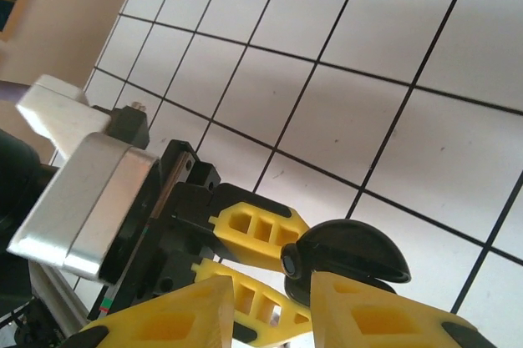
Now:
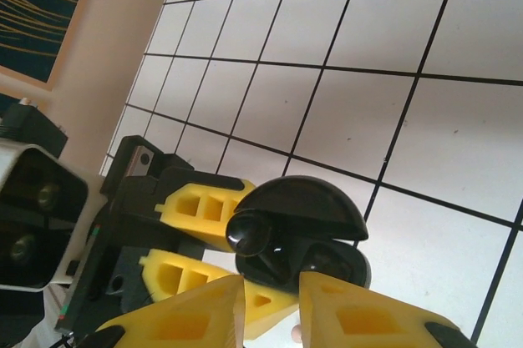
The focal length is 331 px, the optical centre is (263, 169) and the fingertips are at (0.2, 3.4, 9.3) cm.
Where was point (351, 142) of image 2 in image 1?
[338, 144]
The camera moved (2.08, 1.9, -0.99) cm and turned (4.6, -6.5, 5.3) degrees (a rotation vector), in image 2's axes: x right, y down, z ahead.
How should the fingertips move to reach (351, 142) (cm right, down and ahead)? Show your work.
Match in image 1: (338, 144)
Lens distortion: small
Without the rotation = (338, 144) rotated by (-4.6, 6.5, -5.3) degrees = (377, 161)
Disparity in x = 377 - 351 = 26 px
Pixels from centre = 377 - 263 = 114 px
Depth = (focal length * move right - pixels from centre * move ahead) / disparity = (331 * 2.08 - 114 * (-0.99)) / 26 = (688.48 - (-112.86)) / 26 = 801.34 / 26 = 30.8 cm
Right of the camera = (x - centre x) * depth / focal length = (351 - 263) * 30.8 / 331 = 8.2 cm
Down from the camera = (y - centre y) * depth / focal length = (142 - 169) * 30.8 / 331 = -2.5 cm
From the fingertips = (right, down, depth) - fingertips = (8.2, -2.5, 30.8) - (0.2, 3.4, 9.3) = (8.0, -5.9, 21.5) cm
Between the fingers? no
